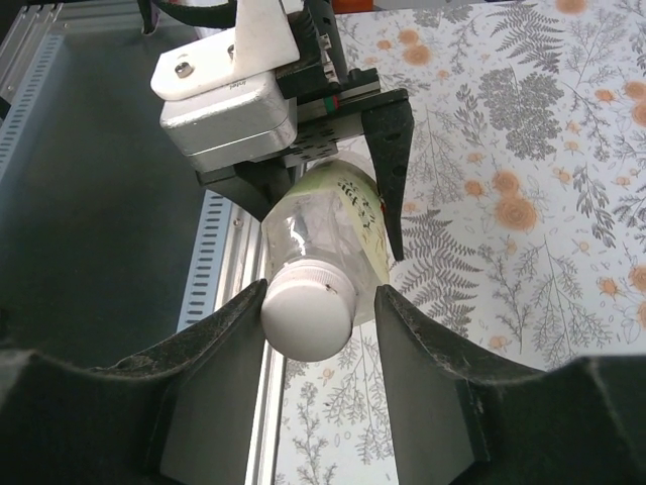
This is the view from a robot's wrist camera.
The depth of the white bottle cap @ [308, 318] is 0.121 meters.
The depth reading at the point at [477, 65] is 0.559 meters.
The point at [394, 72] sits 0.575 meters from the camera.
